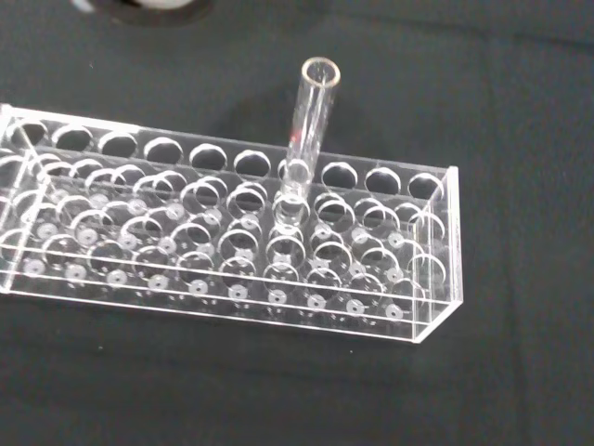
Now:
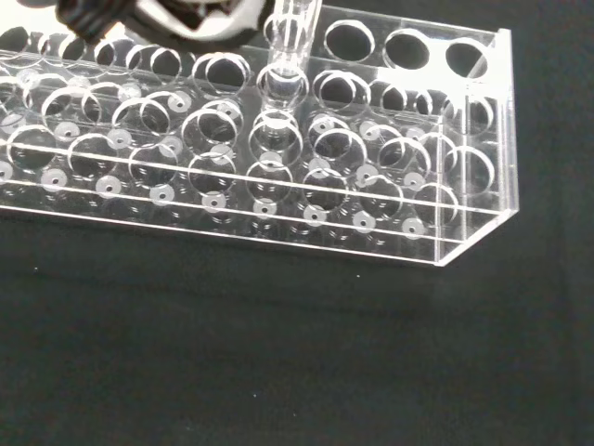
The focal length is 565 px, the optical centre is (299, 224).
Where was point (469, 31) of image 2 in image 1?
[427, 168]
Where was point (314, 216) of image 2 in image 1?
[316, 304]
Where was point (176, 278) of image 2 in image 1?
[208, 354]
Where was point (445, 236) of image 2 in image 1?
[418, 318]
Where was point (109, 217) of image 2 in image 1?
[157, 307]
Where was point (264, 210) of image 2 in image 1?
[277, 299]
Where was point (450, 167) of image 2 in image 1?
[420, 265]
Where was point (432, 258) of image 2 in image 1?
[410, 336]
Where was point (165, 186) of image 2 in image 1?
[200, 281]
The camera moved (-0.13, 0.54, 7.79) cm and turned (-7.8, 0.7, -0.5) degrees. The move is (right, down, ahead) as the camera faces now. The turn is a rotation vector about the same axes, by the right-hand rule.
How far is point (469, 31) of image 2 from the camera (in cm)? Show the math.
In image 1: (427, 168)
Lens distortion: small
Without the rotation = (427, 168) rotated by (7.8, -0.7, 0.5) degrees = (423, 90)
Disparity in y = 90 - 31 = 59 px
Pixels from centre = 90 - 224 = -134 px
Depth = (focal length * move down - pixels from centre * move ahead) / disparity = (565 * 0.54 - (-134) * 7.79) / 59 = (305.1 - (-1043.86)) / 59 = 1348.96 / 59 = 22.9 cm
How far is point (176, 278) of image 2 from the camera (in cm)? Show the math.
In image 1: (208, 354)
Lens distortion: small
Without the rotation = (208, 354) rotated by (7.8, -0.7, 0.5) degrees = (202, 274)
Disparity in x = 202 - 176 = 26 px
Pixels from centre = 202 - 299 = -97 px
Depth = (focal length * move right - pixels from centre * move ahead) / disparity = (565 * (-0.13) - (-97) * 7.79) / 26 = (-73.45 - (-755.63)) / 26 = 682.18 / 26 = 26.2 cm
